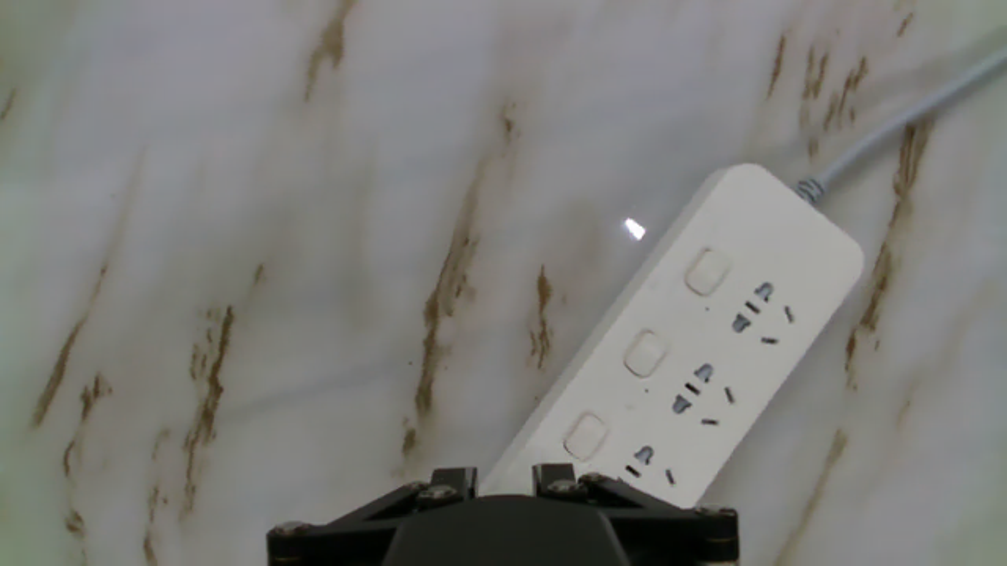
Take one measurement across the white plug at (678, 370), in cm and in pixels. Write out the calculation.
Physical size ≈ 7.6 cm
Edges: (605, 317), (752, 424)
Size in pixels = √((752 - 605)² + (424 - 317)²) = 182 px
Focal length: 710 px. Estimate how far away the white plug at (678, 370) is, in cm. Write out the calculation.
Depth = focal length · physical size / size in pixels = 710 · 7.6 / 182 = 29.6 cm
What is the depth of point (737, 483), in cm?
32.8
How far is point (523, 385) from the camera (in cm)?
31.6
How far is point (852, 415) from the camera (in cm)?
33.2
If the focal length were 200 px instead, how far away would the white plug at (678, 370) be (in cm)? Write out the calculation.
Depth = focal length · physical size / size in pixels = 200 · 7.6 / 182 = 8.4 cm
